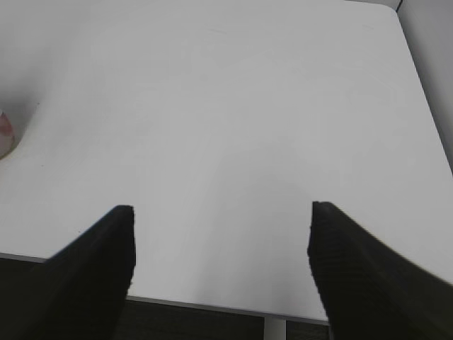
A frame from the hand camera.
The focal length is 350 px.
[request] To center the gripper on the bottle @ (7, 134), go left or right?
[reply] left
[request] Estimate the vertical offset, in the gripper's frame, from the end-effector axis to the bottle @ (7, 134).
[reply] down 2.7 inches
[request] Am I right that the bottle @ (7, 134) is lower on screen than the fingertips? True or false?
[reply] false
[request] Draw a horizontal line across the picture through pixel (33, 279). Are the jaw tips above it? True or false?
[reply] true
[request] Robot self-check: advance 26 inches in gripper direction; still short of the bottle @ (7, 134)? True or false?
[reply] false
